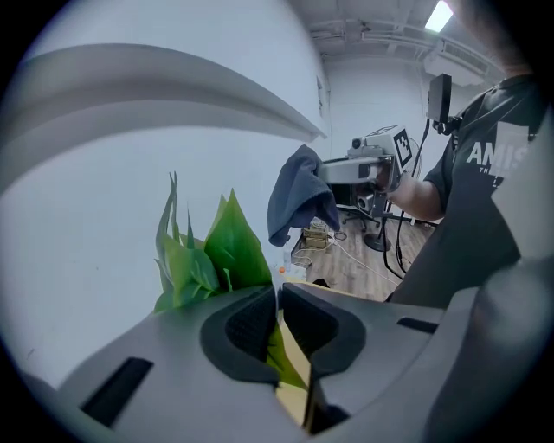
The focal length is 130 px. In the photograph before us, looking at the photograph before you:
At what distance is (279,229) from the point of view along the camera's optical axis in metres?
0.185

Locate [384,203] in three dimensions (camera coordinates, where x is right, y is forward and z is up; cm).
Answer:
(19.1, 19.2, 3.4)

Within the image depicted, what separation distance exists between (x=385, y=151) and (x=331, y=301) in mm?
226

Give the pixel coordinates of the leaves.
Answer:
[216,252]

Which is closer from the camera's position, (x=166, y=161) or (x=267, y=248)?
(x=166, y=161)

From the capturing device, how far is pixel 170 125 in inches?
11.13

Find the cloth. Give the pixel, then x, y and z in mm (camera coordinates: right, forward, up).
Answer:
(298, 195), at (25, 149, 32)

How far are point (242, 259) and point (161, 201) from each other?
0.410 m

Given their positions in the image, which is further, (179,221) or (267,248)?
(267,248)

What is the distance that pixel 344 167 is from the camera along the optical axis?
0.152m

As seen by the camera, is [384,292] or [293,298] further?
[384,292]

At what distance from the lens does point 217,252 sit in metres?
0.103

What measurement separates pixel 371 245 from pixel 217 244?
209.8cm

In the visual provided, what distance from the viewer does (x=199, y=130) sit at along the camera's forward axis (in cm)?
37.8

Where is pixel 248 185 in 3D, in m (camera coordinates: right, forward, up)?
(-0.154, 0.699, 0.207)

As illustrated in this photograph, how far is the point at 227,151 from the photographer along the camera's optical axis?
519 mm

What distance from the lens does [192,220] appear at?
1.446ft

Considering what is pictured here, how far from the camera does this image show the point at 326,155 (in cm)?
219.2

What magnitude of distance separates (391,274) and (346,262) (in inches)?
22.71
